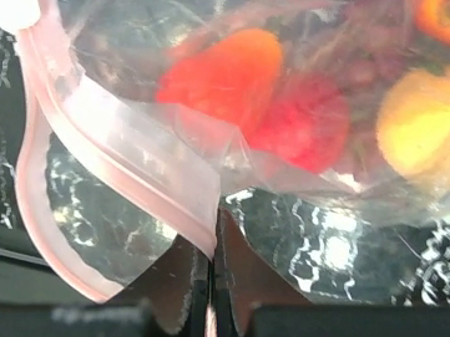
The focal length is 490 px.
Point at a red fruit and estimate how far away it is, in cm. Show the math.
Position in the image: (304, 128)
Edge pixels: (273, 102), (342, 149)
Size in pixels = √((342 - 273)² + (149 - 102)²) = 83 px
Physical size ≈ 6.2 cm
Depth = focal length × physical size / size in pixels = 490 × 6.2 / 83 = 36.6 cm
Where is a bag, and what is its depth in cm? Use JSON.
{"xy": [370, 93], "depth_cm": 35.3}
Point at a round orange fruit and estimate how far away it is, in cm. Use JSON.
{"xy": [443, 126], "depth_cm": 34.6}
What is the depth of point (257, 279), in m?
0.091
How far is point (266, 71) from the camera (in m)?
0.363
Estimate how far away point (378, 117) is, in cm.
35.3
